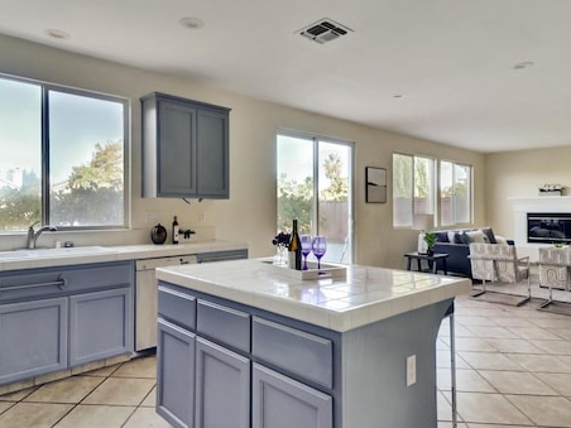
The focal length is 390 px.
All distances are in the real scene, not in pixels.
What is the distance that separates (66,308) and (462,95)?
15.6ft

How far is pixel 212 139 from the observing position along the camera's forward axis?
3.98 meters

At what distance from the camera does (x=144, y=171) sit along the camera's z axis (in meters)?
3.72

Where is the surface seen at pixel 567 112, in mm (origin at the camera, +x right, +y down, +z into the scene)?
(3994, -1426, 5859)

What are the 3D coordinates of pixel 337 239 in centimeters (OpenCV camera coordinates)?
(79, 39, 605)

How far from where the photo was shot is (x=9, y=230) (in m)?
3.03

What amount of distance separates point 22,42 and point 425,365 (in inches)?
143

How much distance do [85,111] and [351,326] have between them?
3260mm

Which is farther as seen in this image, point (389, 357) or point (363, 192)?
point (363, 192)

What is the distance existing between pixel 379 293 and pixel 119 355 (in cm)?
244

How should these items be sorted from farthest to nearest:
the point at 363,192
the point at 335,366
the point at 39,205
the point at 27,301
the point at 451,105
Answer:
1. the point at 363,192
2. the point at 451,105
3. the point at 39,205
4. the point at 27,301
5. the point at 335,366

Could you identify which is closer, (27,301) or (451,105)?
(27,301)

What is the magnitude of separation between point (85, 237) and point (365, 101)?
3616 mm

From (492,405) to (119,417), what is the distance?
2348mm

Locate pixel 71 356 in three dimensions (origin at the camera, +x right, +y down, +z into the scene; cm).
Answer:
(-156, 104, 276)

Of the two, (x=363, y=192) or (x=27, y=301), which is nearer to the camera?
(x=27, y=301)

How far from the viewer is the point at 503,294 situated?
5857 mm

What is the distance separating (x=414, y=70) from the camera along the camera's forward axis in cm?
399

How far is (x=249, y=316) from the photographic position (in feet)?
5.27

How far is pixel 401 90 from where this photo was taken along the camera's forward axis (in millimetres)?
4635

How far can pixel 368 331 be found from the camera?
4.56ft

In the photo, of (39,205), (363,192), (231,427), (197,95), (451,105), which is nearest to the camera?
(231,427)

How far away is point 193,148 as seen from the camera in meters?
3.82
